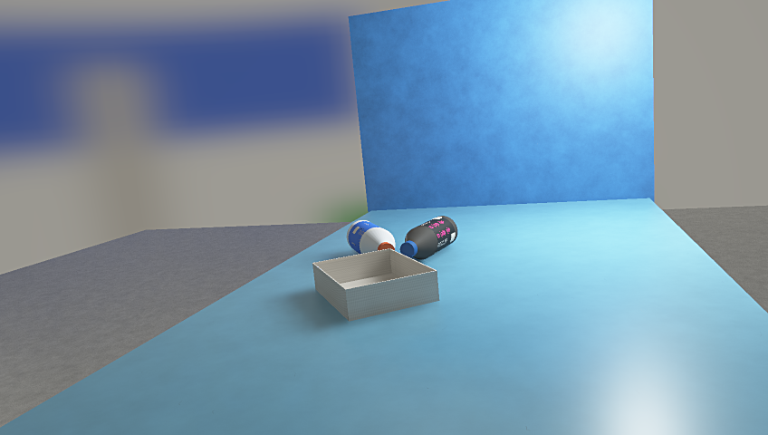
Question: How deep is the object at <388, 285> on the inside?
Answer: 45mm

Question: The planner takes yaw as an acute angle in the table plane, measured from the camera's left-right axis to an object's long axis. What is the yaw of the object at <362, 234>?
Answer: 72°

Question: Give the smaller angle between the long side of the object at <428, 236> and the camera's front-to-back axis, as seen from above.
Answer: 31°

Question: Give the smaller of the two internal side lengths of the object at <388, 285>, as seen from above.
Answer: 139mm

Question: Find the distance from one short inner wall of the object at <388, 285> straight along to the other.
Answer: 180mm

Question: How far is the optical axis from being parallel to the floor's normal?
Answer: 80°

